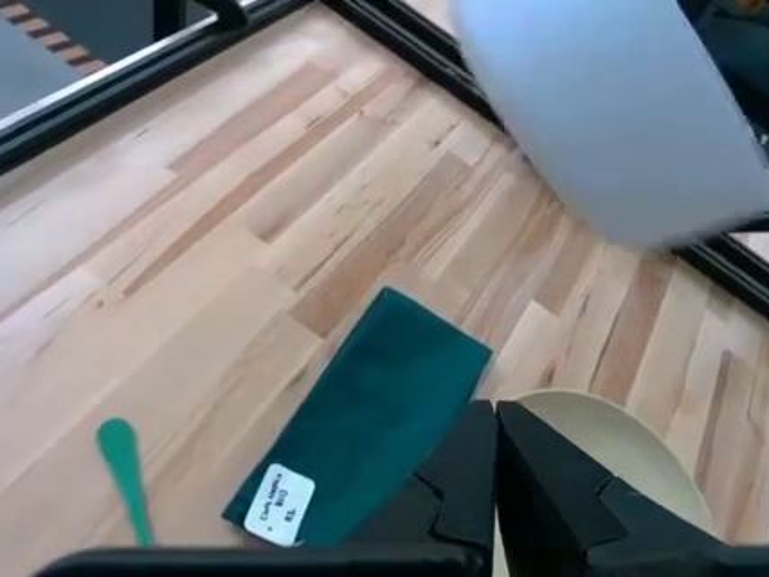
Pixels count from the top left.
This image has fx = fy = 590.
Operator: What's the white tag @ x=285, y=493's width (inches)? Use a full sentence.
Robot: The white tag @ x=285, y=493 is approximately 1.3 in in width.
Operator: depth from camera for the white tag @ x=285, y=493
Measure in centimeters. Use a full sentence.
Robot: From where the picture was taken, the white tag @ x=285, y=493 is about 40.0 cm away.
